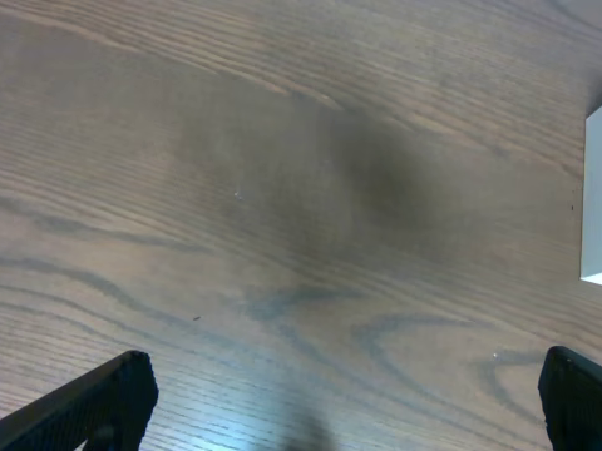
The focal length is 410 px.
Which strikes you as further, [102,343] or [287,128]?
[287,128]

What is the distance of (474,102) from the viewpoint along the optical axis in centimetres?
42.9

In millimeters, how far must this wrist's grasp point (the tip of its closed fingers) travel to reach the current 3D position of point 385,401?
277

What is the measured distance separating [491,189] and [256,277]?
0.248 metres

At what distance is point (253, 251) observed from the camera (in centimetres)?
37.7

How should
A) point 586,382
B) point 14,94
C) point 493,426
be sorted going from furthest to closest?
point 14,94
point 493,426
point 586,382

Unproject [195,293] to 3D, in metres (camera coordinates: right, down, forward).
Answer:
(-0.092, 0.060, 0.366)

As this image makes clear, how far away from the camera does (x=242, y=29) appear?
455mm

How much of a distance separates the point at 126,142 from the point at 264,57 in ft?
0.549

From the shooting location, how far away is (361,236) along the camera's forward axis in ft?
1.254

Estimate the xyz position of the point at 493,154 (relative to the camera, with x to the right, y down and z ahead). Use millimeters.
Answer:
(202, -74, 410)

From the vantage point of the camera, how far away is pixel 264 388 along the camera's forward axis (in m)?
0.342

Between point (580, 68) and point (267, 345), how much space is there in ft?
1.527

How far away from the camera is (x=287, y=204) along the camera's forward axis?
391 millimetres

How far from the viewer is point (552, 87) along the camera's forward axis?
43.7cm

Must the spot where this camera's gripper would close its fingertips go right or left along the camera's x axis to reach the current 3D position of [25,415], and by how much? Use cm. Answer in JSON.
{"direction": "left", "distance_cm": 5.1}

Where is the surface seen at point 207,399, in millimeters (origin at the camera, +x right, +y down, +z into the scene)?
(-76, 142, 340)

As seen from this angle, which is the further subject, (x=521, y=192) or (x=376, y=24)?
(x=376, y=24)

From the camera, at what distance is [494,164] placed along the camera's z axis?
0.406 metres

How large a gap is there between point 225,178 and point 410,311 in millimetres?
214

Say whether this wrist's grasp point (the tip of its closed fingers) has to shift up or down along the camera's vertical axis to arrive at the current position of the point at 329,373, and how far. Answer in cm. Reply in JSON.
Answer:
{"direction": "down", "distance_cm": 9.2}

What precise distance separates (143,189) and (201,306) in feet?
0.409

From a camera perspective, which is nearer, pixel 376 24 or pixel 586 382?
pixel 586 382

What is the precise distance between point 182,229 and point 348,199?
0.513 ft

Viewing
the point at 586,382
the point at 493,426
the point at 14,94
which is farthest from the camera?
the point at 14,94

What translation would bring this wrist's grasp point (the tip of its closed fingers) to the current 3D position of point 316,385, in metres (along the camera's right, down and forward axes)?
(0.006, 0.101, 0.247)

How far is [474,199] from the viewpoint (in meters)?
0.394
